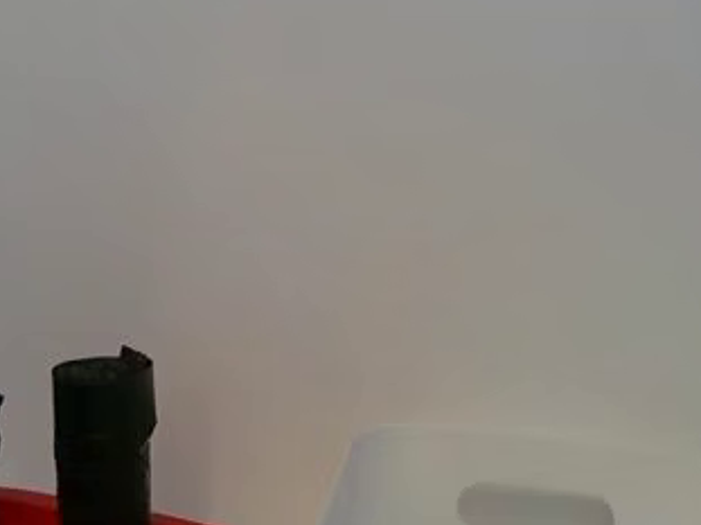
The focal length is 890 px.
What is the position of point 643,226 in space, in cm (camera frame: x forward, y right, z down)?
(46.3, 14.4, -1.7)

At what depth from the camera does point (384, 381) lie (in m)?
0.509

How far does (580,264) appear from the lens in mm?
473

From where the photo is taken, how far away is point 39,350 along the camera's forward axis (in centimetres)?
54.8

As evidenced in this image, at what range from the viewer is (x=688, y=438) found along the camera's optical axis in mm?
485

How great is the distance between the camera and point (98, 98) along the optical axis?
1.647ft

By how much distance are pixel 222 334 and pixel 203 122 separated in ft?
0.407

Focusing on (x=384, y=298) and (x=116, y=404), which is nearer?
(x=116, y=404)

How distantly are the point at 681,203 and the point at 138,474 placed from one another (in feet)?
0.962

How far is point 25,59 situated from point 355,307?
0.239m

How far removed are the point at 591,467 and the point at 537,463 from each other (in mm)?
26

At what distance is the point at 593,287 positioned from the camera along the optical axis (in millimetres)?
475

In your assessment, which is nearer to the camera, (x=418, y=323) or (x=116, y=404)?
(x=116, y=404)

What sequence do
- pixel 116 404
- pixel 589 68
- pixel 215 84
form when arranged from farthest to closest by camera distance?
pixel 215 84, pixel 589 68, pixel 116 404

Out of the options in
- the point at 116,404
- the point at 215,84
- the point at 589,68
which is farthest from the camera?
the point at 215,84

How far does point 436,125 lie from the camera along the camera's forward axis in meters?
0.470

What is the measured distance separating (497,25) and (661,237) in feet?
0.435

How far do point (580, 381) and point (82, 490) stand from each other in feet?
0.871

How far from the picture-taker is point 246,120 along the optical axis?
48.8 cm

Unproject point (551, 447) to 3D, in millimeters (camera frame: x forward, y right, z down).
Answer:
(470, 103, 96)

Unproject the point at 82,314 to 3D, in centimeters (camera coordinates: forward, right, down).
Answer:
(53.6, -16.7, 3.2)

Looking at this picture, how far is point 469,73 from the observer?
461mm
